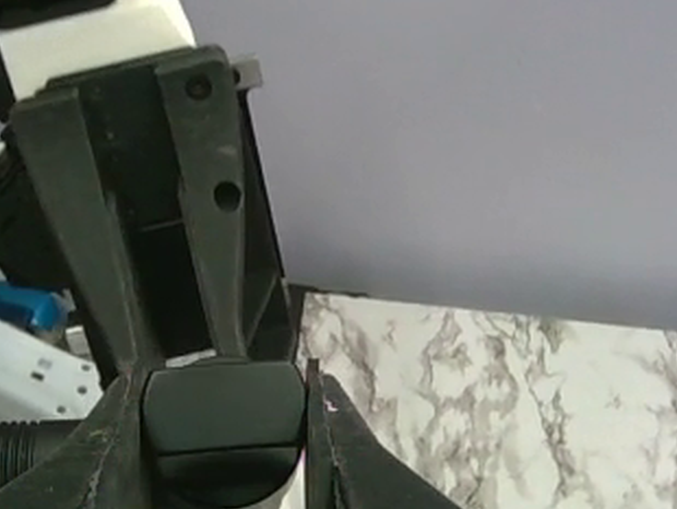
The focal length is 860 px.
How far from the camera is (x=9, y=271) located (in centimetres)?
39.7

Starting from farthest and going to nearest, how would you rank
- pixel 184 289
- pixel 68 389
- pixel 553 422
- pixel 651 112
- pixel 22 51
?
pixel 553 422 > pixel 651 112 > pixel 68 389 > pixel 184 289 > pixel 22 51

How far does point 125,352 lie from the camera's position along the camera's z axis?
23.4cm

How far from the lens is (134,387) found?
13.3cm

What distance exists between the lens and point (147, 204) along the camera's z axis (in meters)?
0.272

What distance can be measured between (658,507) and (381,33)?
42.3 centimetres

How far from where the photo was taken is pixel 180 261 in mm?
280

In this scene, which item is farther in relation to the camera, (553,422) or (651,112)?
(553,422)

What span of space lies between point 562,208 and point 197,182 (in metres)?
0.560

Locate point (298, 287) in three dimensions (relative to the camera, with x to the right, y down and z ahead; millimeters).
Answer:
(-40, 32, 825)

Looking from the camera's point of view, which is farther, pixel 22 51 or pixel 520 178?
pixel 520 178

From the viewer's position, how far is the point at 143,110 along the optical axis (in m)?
0.262

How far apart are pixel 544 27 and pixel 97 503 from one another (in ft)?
1.990

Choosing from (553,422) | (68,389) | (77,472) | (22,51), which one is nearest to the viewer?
(77,472)

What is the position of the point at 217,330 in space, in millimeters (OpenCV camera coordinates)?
(-34, 21, 237)

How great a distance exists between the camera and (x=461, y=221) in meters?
0.778

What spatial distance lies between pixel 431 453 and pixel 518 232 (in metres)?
0.216

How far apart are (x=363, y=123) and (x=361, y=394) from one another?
22.8 centimetres

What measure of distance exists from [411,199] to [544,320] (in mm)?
172

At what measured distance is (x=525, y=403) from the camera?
74.1 centimetres

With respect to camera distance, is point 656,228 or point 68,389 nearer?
point 68,389

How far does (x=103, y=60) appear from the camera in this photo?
267 millimetres

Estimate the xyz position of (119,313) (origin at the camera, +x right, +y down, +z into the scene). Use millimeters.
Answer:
(-62, 17, 238)
